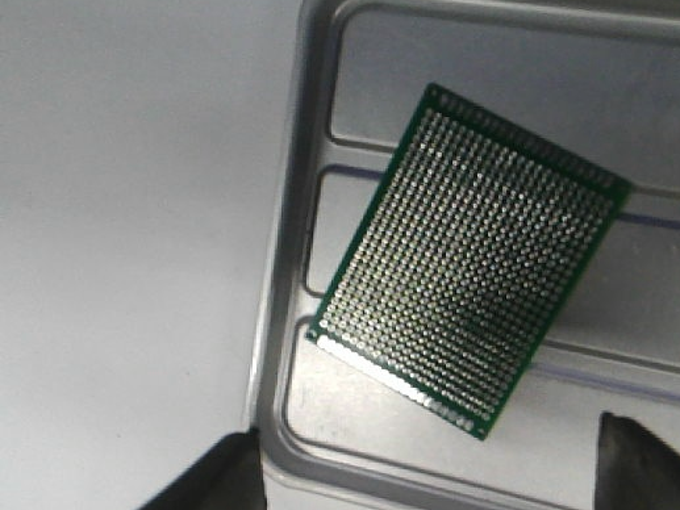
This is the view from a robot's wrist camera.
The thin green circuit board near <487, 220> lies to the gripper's right.
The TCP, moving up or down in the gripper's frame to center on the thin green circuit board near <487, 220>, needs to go 29 millimeters up.
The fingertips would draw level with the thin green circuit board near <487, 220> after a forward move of 74 millimeters.
